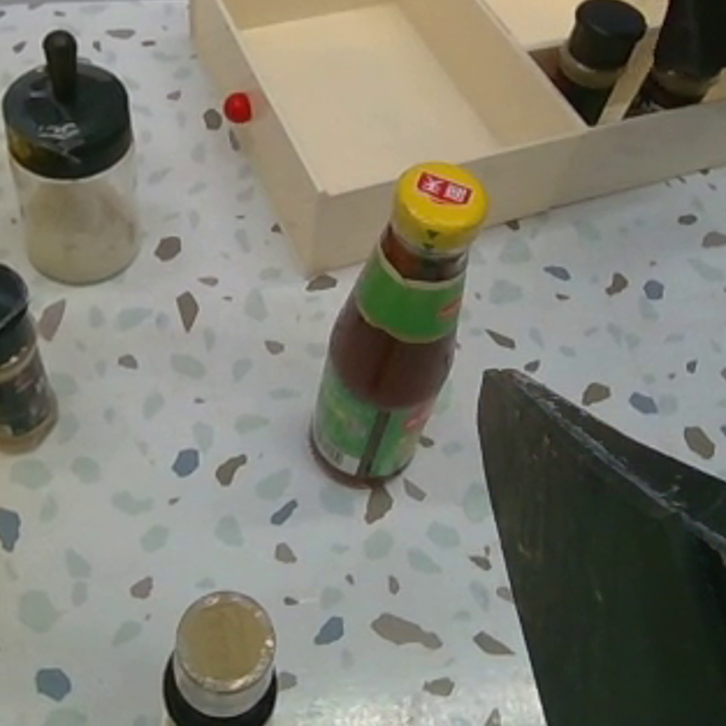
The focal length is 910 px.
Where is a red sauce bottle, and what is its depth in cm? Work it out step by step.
Location: (393, 349)
Endpoints: (344, 308), (455, 340)
Size in pixels = √((455 − 344)² + (340 − 308)²) = 116 px
True size ≈ 4.5 cm
Depth = focal length × true size ÷ size in pixels = 910 × 4.5 ÷ 116 = 35.3 cm
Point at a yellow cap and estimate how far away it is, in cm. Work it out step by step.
Location: (439, 198)
Endpoints: (397, 199), (484, 214)
Size in pixels = √((484 − 397)² + (214 − 199)²) = 88 px
True size ≈ 3.0 cm
Depth = focal length × true size ÷ size in pixels = 910 × 3.0 ÷ 88 = 31.0 cm
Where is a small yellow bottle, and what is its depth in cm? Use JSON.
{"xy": [221, 664], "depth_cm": 24.6}
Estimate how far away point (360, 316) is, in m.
0.357
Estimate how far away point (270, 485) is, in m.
0.441
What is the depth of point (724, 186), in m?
0.595
